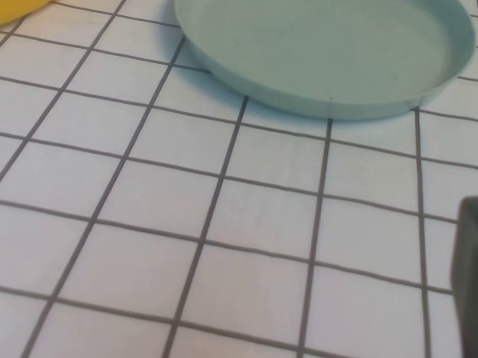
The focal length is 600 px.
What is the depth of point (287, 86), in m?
0.359
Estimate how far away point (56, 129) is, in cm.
32.0
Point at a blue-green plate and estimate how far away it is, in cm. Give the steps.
Pixel: (315, 28)
Opposite edges: (174, 0), (470, 59)
Size in pixels = √((470 − 174)² + (59 − 0)²) = 302 px
True size ≈ 18.7 cm
Distance from the camera = focal length × true size ÷ size in pixels = 600 × 18.7 ÷ 302 = 37.2 cm
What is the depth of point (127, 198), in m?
0.289
